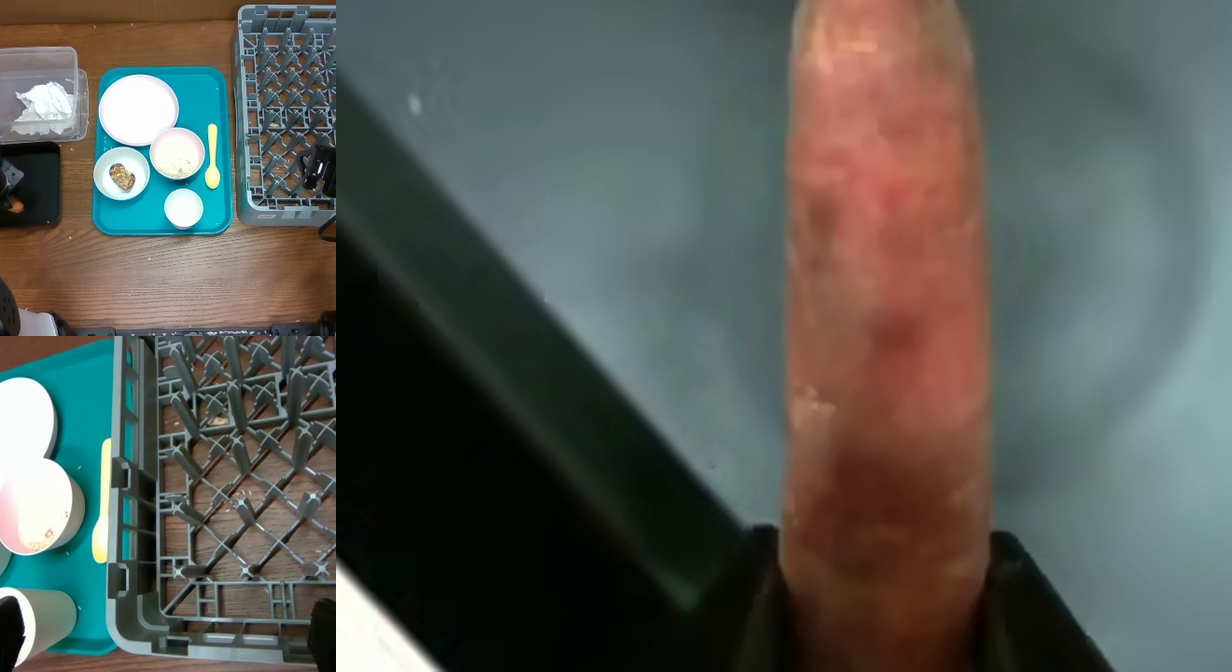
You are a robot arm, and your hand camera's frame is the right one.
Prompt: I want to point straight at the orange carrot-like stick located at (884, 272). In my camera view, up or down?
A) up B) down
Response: A

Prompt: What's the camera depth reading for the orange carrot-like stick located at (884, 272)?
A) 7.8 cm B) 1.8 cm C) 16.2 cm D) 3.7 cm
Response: A

